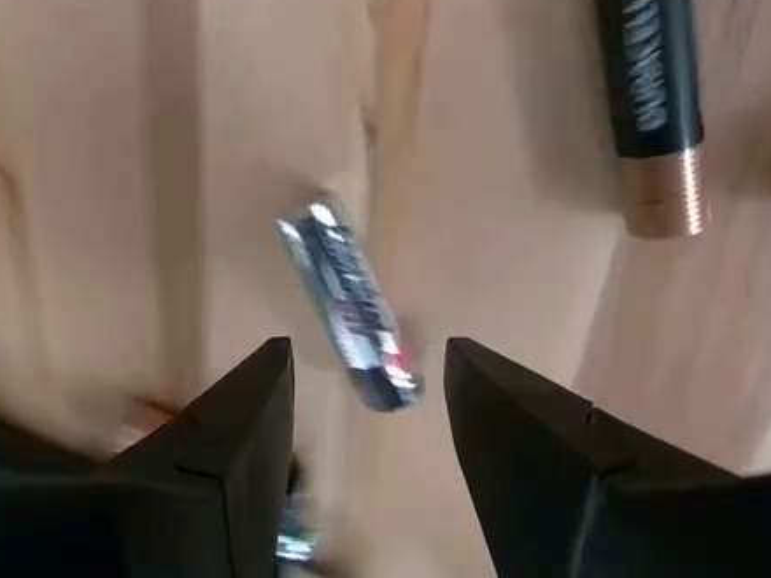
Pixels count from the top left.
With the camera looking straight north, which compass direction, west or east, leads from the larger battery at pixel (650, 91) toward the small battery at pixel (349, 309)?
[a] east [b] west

b

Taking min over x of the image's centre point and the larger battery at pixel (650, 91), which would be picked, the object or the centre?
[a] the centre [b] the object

a

